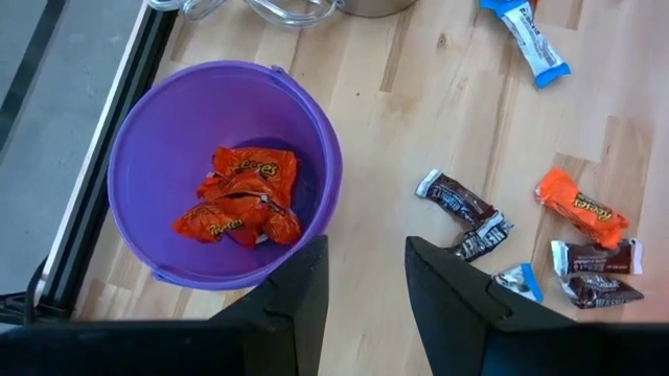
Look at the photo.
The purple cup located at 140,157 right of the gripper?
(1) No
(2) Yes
1
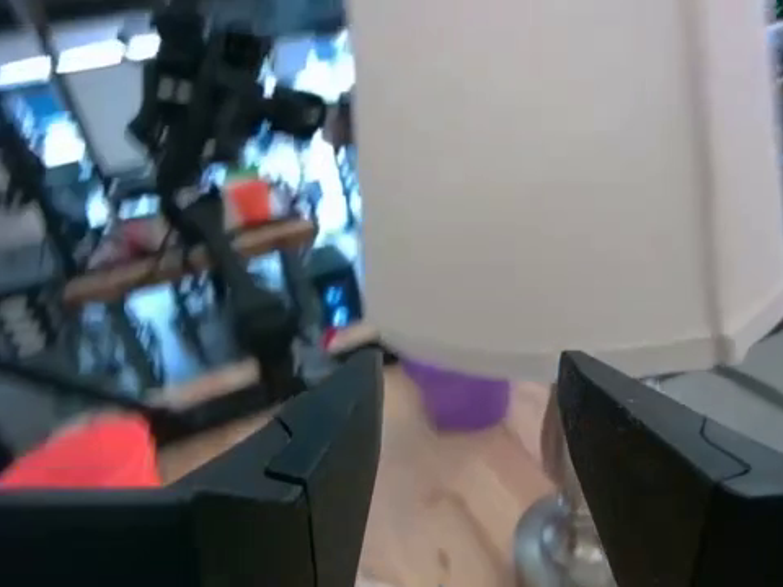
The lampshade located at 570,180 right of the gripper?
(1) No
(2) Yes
2
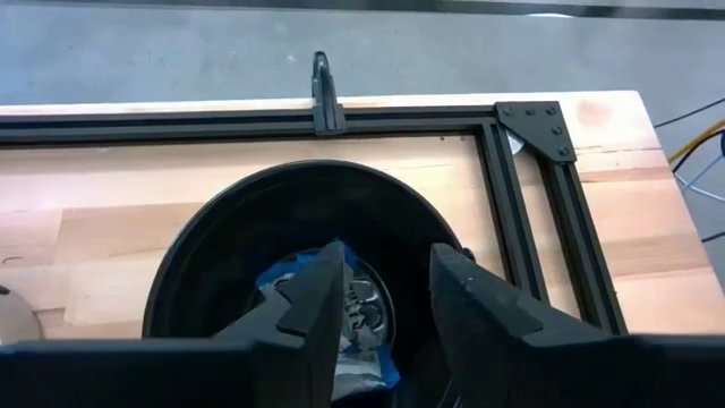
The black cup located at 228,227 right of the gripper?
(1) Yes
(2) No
2
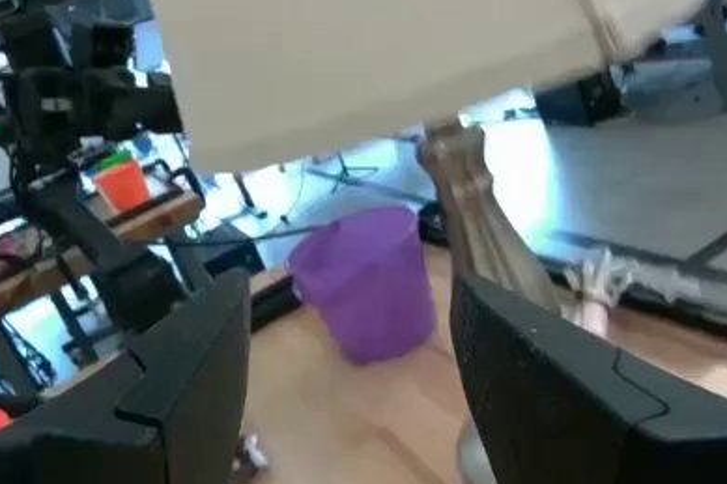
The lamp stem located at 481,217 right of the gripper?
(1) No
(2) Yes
2
